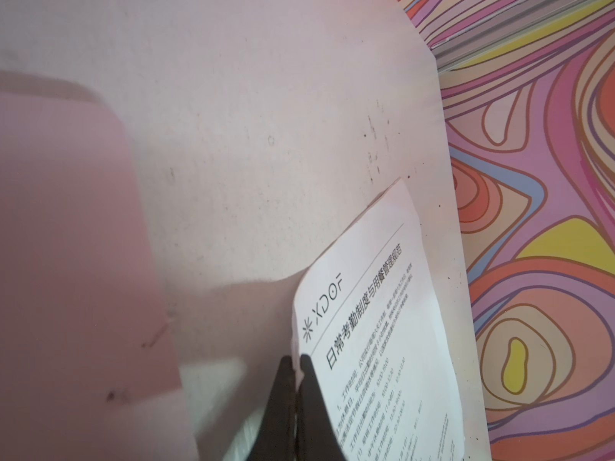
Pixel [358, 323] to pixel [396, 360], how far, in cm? 6.0 cm
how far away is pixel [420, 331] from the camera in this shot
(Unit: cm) 23.2 cm
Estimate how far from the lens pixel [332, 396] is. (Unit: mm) 125 mm
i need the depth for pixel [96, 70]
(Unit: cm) 6.2 cm
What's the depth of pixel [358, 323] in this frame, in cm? 15.0 cm
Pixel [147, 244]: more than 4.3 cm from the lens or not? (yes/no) yes
